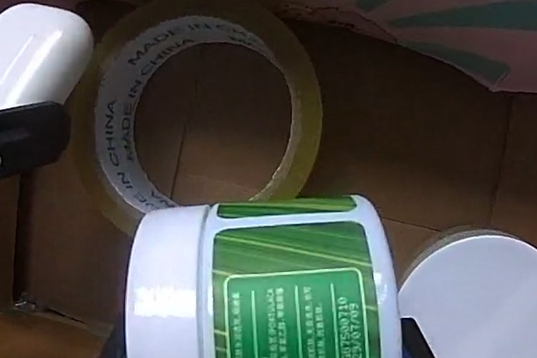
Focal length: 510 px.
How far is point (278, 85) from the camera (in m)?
0.210
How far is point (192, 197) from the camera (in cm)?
22.1
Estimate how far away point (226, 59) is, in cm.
21.4
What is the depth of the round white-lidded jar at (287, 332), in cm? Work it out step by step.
True size ≈ 5.4 cm
Edges: (126, 342), (399, 326)
Size in the image = √((399 - 126)² + (342 - 326)²) = 273 px
Depth = focal length · true size / size in the image = 510 · 5.4 / 273 = 10.1 cm
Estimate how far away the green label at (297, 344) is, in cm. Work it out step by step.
True size ≈ 3.2 cm
Edges: (215, 350), (380, 339)
Size in the image = √((380 - 215)² + (350 - 339)²) = 165 px
Depth = focal length · true size / size in the image = 510 · 3.2 / 165 = 9.9 cm
